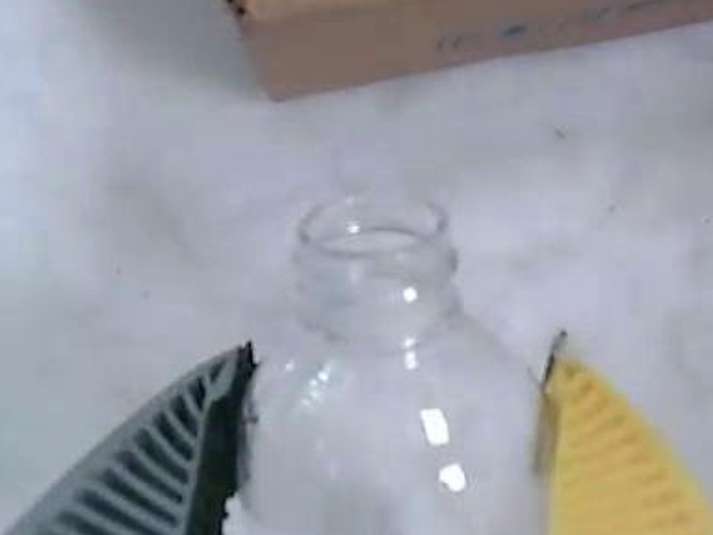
How far away does the point at column 518, row 106 sit from the point where this was shot? approx. 17.9cm
Please compute the straight-line distance between the point at column 535, row 223 and the point at column 58, row 534. approx. 11.6cm
What is the distance between the point at column 129, row 279 and the point at column 34, row 197, measured point to point? approx. 2.7cm
How much more remote from the camera is the point at column 129, row 279 than the point at column 58, row 534? approx. 8.5cm
How far is the point at column 34, row 197 from me, looking through this camera? approx. 17.7cm
